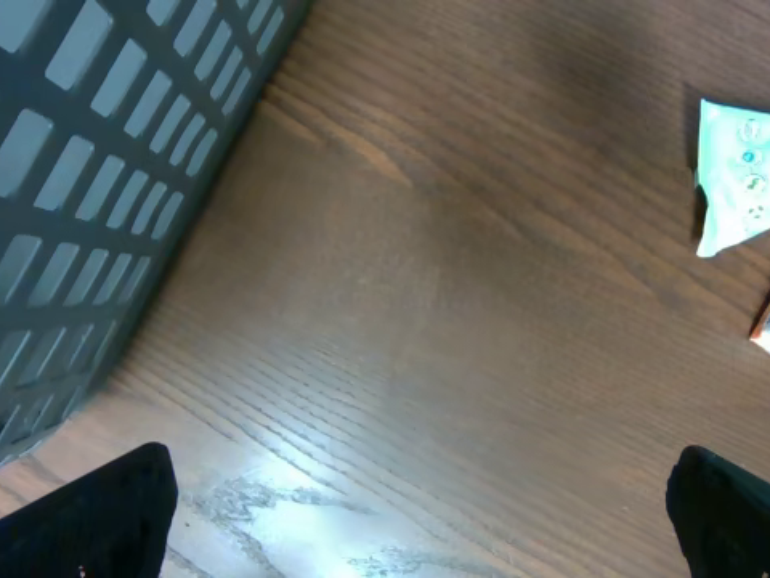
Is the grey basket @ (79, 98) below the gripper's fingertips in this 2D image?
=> No.
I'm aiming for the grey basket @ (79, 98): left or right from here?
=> Left.
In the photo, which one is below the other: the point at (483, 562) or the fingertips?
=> The point at (483, 562).
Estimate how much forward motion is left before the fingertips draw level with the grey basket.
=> 10.1 cm.
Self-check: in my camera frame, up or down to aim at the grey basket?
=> Up.
